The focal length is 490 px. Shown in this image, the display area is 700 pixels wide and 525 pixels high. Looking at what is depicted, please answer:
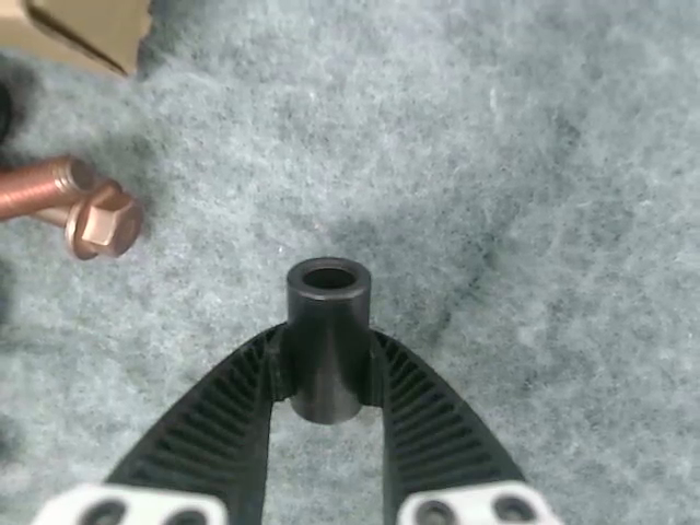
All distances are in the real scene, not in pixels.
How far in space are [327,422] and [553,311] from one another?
0.069m

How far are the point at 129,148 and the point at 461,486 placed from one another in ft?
0.363

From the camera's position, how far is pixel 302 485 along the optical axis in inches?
5.40

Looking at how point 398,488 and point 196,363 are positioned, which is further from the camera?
point 196,363

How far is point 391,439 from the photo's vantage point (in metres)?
0.092

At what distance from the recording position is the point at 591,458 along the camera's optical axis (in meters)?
0.141

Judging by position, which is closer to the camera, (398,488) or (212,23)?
(398,488)

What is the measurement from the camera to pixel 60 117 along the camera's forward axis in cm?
12.6

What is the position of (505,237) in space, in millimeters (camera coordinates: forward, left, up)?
(134, -40, 7)

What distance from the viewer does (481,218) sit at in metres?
0.133

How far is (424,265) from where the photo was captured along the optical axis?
134 mm

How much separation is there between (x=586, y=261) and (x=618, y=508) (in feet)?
0.240

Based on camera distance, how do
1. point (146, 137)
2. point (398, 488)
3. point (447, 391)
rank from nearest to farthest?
point (398, 488)
point (447, 391)
point (146, 137)

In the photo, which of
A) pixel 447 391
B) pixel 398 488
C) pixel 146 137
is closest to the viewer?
pixel 398 488

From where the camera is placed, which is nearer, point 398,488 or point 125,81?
point 398,488

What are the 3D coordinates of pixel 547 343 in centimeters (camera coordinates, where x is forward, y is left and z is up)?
(13.7, -5.2, -2.2)

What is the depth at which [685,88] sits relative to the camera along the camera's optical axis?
132mm

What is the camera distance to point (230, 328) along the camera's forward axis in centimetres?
13.3

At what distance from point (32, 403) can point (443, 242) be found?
4.66 inches

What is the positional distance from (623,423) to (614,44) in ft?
0.342

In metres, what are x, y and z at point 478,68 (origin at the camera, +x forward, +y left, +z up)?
(0.129, -0.031, 0.051)

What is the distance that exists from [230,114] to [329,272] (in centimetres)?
5.0

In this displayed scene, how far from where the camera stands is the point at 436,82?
5.08 inches
